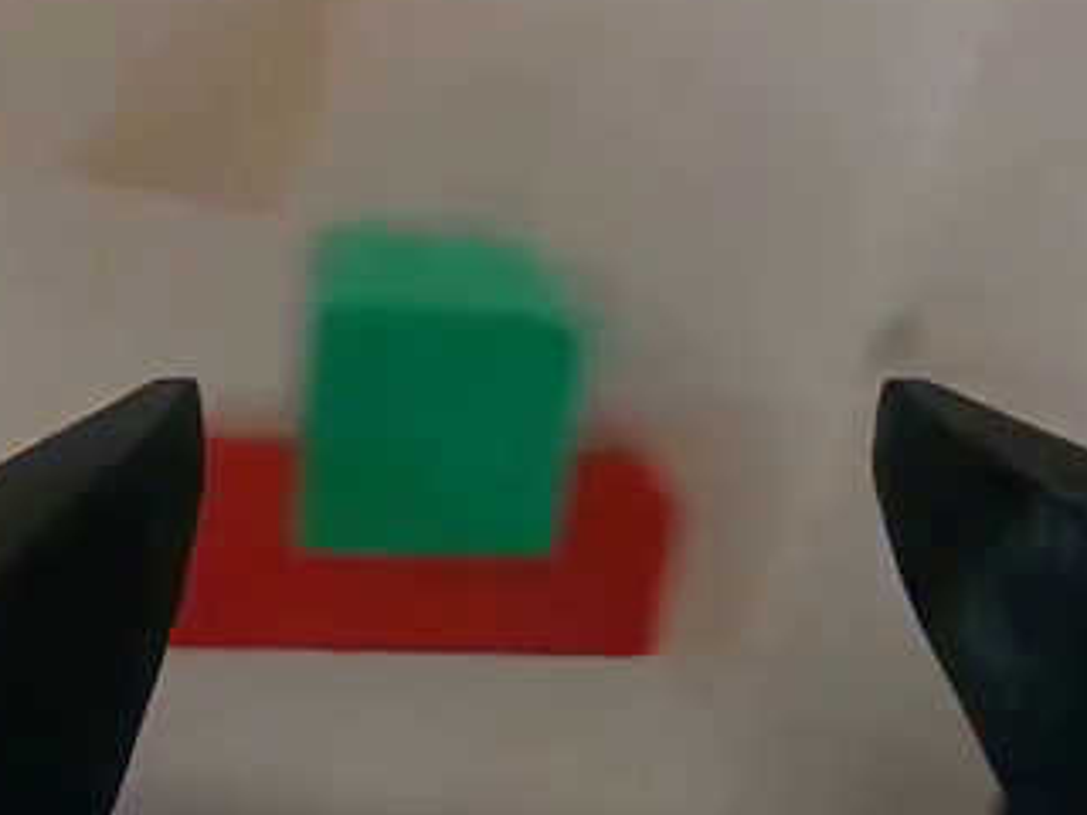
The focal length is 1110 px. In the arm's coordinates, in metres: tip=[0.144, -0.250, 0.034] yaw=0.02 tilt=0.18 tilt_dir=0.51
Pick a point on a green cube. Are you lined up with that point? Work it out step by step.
Green cube: pixel (439, 388)
Going straight down, the gripper lands at: (496, 341)
Gap right in the picture: about -0.006 m
Gap up in the picture: about -0.006 m
Picture right, in the arm's axes = (cos(yaw), sin(yaw)) = (cos(0.02), sin(0.02)) = (1.000, 0.020)
Picture up, in the arm's axes = (-sin(yaw), cos(yaw)) = (-0.020, 1.000)
Move = gap right * picture right + gap up * picture up = -0.006 * (1.000, 0.020) + (-0.006) * (-0.020, 1.000) = (-0.006, -0.006) m
Target = tip + move = (0.144, -0.250) + (-0.006, -0.006) = (0.138, -0.256) m
Distance to move = sqrt((-0.006)^2 + (-0.006)^2) = 0.008 m
Lined up (within 0.02 m)? 0.008 < 0.02, so yes
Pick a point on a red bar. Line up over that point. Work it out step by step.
Red bar: pixel (613, 592)
Going straight down, the gripper lands at: (496, 341)
Gap right in the picture: about 0.024 m
Gap up in the picture: about -0.051 m
Picture right, in the arm's axes = (cos(yaw), sin(yaw)) = (cos(0.02), sin(0.02)) = (1.000, 0.020)
Picture up, in the arm's axes = (-sin(yaw), cos(yaw)) = (-0.020, 1.000)
Move = gap right * picture right + gap up * picture up = 0.024 * (1.000, 0.020) + (-0.051) * (-0.020, 1.000) = (0.025, -0.051) m
Target = tip + move = (0.144, -0.250) + (0.025, -0.051) = (0.169, -0.301) m
Distance to move = sqrt(0.025^2 + (-0.051)^2) = 0.057 m
Lined up already (within 0.02 m)? 0.057 >= 0.02, so no
